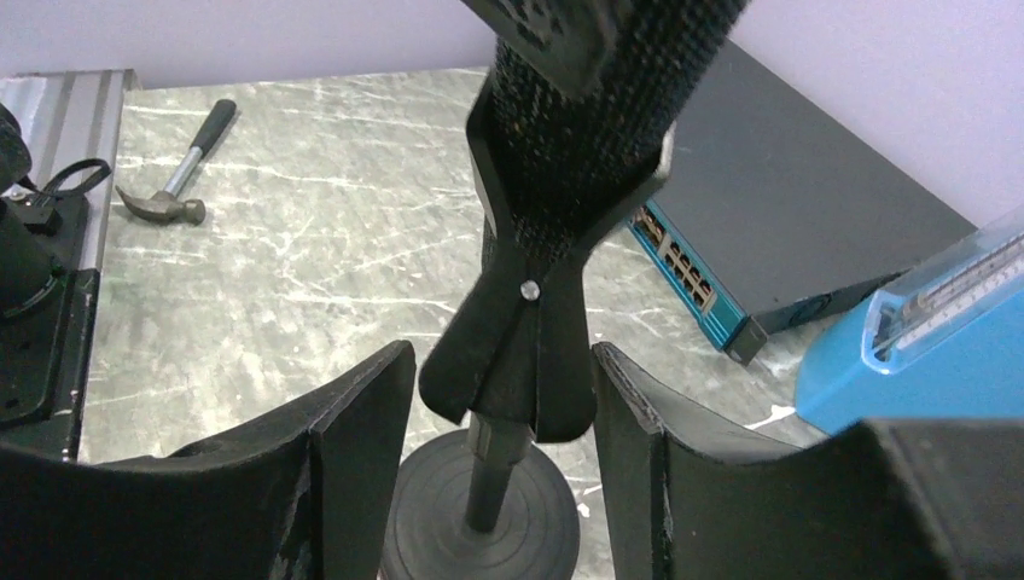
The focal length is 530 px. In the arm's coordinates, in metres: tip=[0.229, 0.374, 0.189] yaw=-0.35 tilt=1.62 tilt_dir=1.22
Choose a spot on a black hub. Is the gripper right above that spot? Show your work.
Black hub: at (435, 550)
Where the gripper would land: (470, 541)
Error right in the image ≈ -0.018 m
Error up in the image ≈ -0.004 m
Image right, in the arm's axes = (cos(yaw), sin(yaw)) = (cos(-0.35), sin(-0.35)) = (0.939, -0.343)
Image up, in the arm's axes = (-sin(yaw), cos(yaw)) = (0.343, 0.939)
Move = error right × image right + error up × image up = -0.018 × (0.939, -0.343) + (-0.004) × (0.343, 0.939) = (-0.018, 0.002) m
Target = tip + move = (0.229, 0.374) + (-0.018, 0.002) = (0.211, 0.376) m
Distance to move = √((-0.018)² + 0.002²) = 0.018 m
Lined up (within 0.02 m)? 0.018 < 0.02, so yes
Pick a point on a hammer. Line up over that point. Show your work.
Hammer: at (161, 208)
Where the gripper would land: (470, 541)
Error right in the image ≈ -0.251 m
Error up in the image ≈ 0.224 m
Image right, in the arm's axes = (cos(yaw), sin(yaw)) = (cos(-0.35), sin(-0.35)) = (0.939, -0.343)
Image up, in the arm's axes = (-sin(yaw), cos(yaw)) = (0.343, 0.939)
Move = error right × image right + error up × image up = -0.251 × (0.939, -0.343) + 0.224 × (0.343, 0.939) = (-0.159, 0.296) m
Target = tip + move = (0.229, 0.374) + (-0.159, 0.296) = (0.070, 0.670) m
Distance to move = √((-0.159)² + 0.296²) = 0.336 m
Already lined up (within 0.02 m)? 0.336 ≥ 0.02, so no
